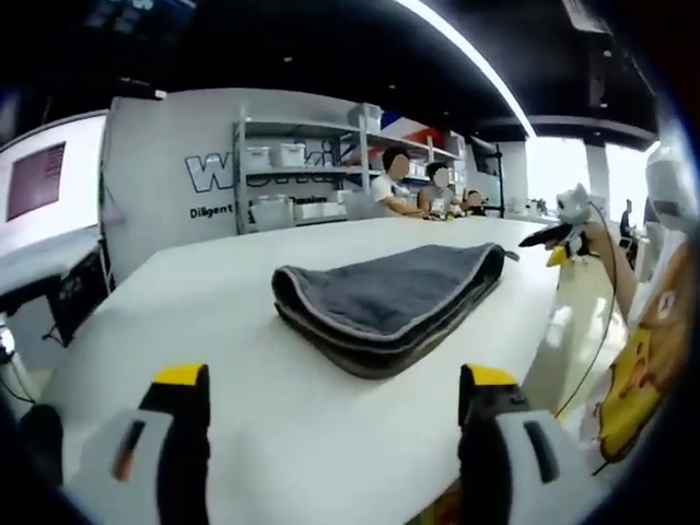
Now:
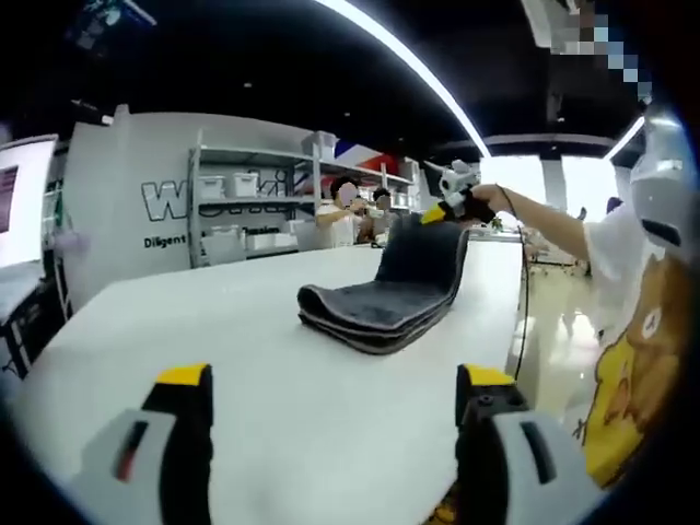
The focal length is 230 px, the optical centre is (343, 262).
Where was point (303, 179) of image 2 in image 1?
[350, 150]
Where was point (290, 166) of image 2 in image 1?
[336, 138]
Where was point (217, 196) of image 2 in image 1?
[263, 166]
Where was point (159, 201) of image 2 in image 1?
[204, 173]
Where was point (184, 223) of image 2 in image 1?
[231, 193]
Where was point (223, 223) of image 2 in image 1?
[270, 193]
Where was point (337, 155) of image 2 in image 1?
[383, 127]
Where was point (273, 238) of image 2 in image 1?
[321, 208]
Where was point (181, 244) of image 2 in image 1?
[227, 213]
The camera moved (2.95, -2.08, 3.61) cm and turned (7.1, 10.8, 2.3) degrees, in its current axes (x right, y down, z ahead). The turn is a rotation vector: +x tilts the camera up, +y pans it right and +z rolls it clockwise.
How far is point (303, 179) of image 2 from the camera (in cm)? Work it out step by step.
Match in image 1: (350, 150)
Lens distortion: too large to triangulate
Depth by eye ≈ 332.6 cm
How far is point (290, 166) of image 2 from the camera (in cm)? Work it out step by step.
Match in image 1: (336, 138)
Lens distortion: too large to triangulate
Depth by eye ≈ 306.2 cm
